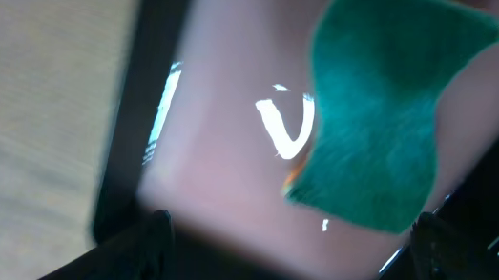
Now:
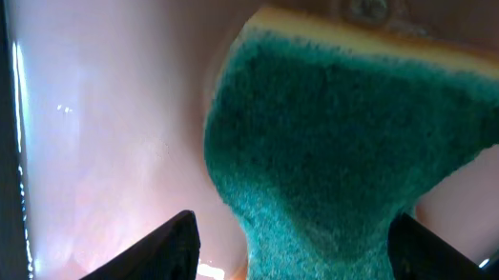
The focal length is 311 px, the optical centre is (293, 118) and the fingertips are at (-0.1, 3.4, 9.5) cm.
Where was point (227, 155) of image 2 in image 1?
[325, 45]
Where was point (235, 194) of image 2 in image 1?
[321, 73]
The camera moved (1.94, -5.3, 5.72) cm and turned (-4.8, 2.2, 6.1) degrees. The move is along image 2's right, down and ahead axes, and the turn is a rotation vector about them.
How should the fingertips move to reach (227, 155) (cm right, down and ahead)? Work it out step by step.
Same point in image 1: (325, 45)
Lens distortion: small
With the camera's turn undone = (325, 45) rotated by (4.8, -2.2, -6.1) degrees = (304, 15)
Disparity in y = 15 - 155 = -140 px
Pixels from centre = 15 - 118 = -103 px
Depth = (focal length × move down - pixels from centre × move ahead) / disparity = (311 × (-5.3) - (-103) × 5.72) / (-140) = (-1648.3 - (-589.16)) / (-140) = -1059.14 / (-140) = 7.6 cm
Right of the camera = (x - centre x) × depth / focal length = (227 - 293) × 7.6 / 311 = -1.6 cm
Down from the camera = (y - centre y) × depth / focal length = (155 - 118) × 7.6 / 311 = 0.9 cm
From the fingertips = (right, down, depth) - fingertips = (-1.6, 0.9, 7.6) - (-0.1, 3.4, 9.5) = (-1.5, -2.5, -1.9) cm
Would the fingertips close on that exact spot? no
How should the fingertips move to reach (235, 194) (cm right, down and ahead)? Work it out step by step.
Same point in image 1: (321, 73)
Lens distortion: small
With the camera's turn undone = (321, 73) rotated by (4.8, -2.2, -6.1) degrees = (303, 44)
Disparity in y = 44 - 194 = -150 px
Pixels from centre = 44 - 118 = -74 px
Depth = (focal length × move down - pixels from centre × move ahead) / disparity = (311 × (-5.3) - (-74) × 5.72) / (-150) = (-1648.3 - (-423.28)) / (-150) = -1225.02 / (-150) = 8.2 cm
Right of the camera = (x - centre x) × depth / focal length = (235 - 293) × 8.2 / 311 = -1.5 cm
Down from the camera = (y - centre y) × depth / focal length = (194 - 118) × 8.2 / 311 = 2.0 cm
From the fingertips = (right, down, depth) - fingertips = (-1.5, 2.0, 8.2) - (-0.1, 3.4, 9.5) = (-1.4, -1.4, -1.3) cm
Would the fingertips close on that exact spot? maybe
